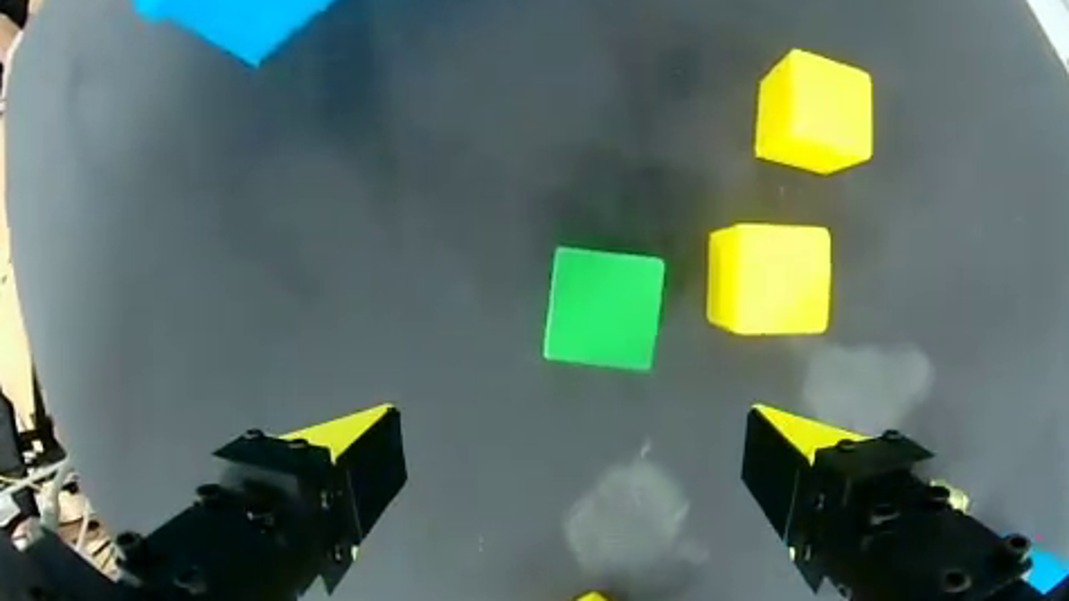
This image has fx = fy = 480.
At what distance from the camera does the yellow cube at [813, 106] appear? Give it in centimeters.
12.2 cm.
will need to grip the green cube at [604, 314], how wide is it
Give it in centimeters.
2.8 cm.
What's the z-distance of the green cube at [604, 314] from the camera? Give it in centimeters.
12.1 cm.
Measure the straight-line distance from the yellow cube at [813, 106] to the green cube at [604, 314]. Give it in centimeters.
8.3 cm.
